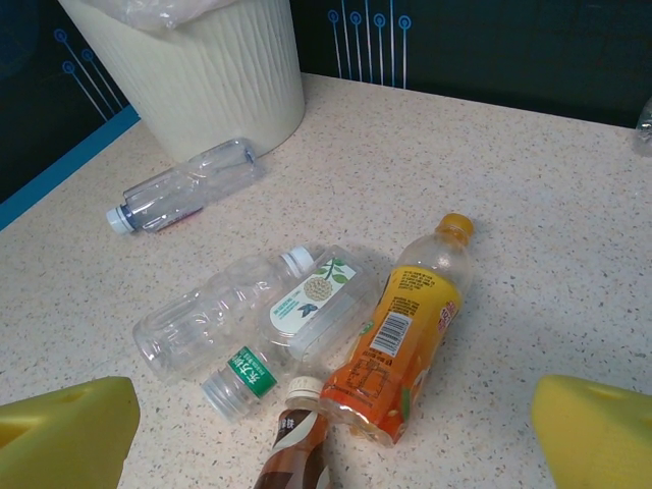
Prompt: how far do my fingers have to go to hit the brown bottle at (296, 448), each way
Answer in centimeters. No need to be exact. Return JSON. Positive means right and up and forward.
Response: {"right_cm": -2, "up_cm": -17, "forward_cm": 11}

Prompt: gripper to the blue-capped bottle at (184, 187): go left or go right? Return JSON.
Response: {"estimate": "left"}

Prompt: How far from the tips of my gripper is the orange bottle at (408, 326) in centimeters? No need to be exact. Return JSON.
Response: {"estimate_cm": 20}

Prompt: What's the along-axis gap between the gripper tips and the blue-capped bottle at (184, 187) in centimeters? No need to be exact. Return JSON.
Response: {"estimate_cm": 38}

